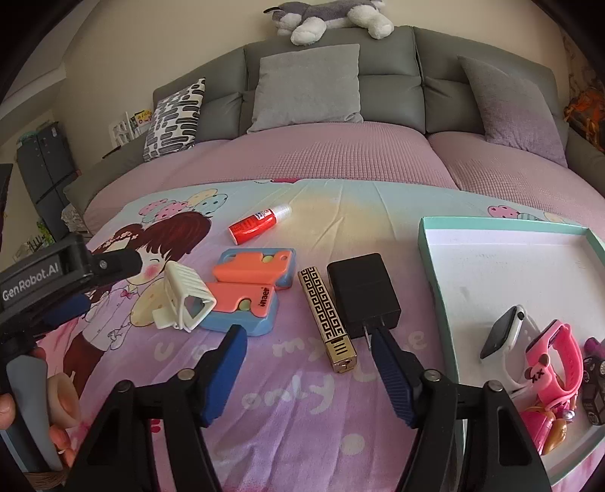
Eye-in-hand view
To move the mint-rimmed white tray at (491, 223) closer to the middle of the picture, which way would it have to go, right or left? Answer in JSON.
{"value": "left"}
Drag the mint-rimmed white tray at (491, 223) horizontally toward the nearest side edge of the frame. Which of its sides is at the back, right or left? Answer in JSON.
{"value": "left"}
